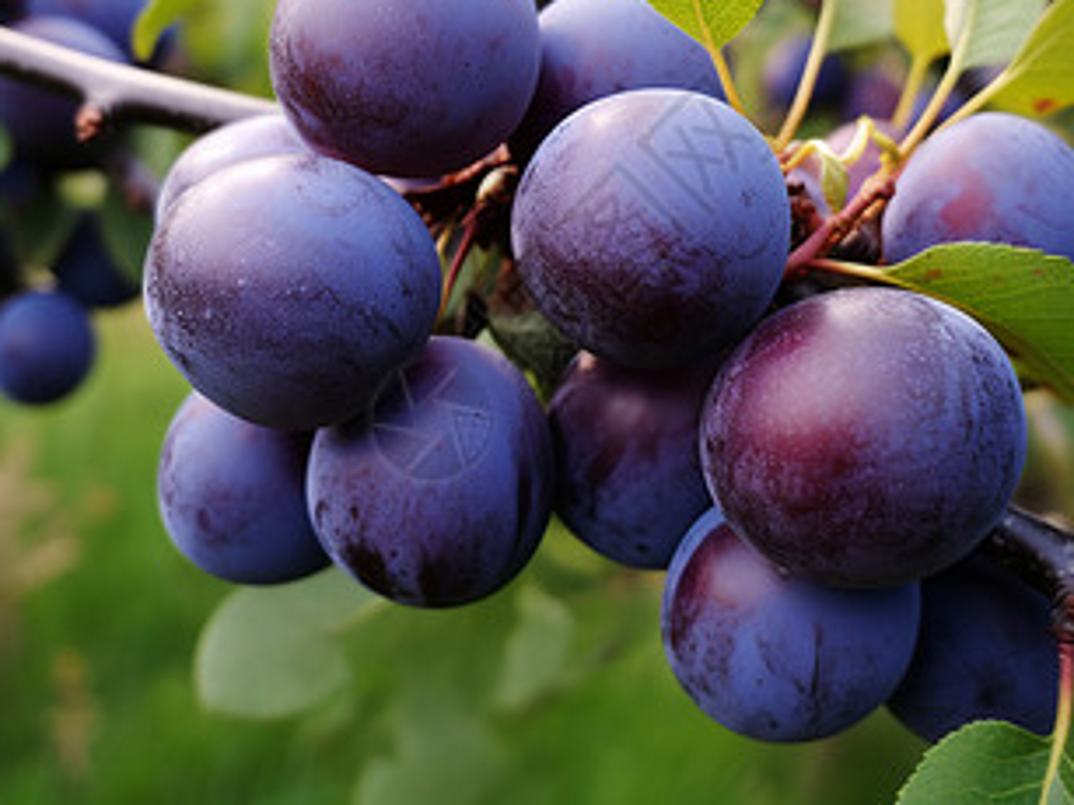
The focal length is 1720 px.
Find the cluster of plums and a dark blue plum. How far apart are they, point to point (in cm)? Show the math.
Cluster of plums: pixel (655, 316), depth ≈ 22.5 cm
Dark blue plum: pixel (865, 435), depth ≈ 21.8 cm
Gap across the image ≈ 3.0 cm
Depth gap = 22.5 − 21.8 = 0.7 cm
Distance = √(gap across the image² + depth gap²) = √(3.0² + 0.7²) = 3.1 cm
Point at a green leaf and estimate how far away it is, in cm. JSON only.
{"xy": [1065, 341], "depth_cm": 23.4}
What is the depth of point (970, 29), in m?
0.293
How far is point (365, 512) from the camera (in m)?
0.243
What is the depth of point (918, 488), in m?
0.217
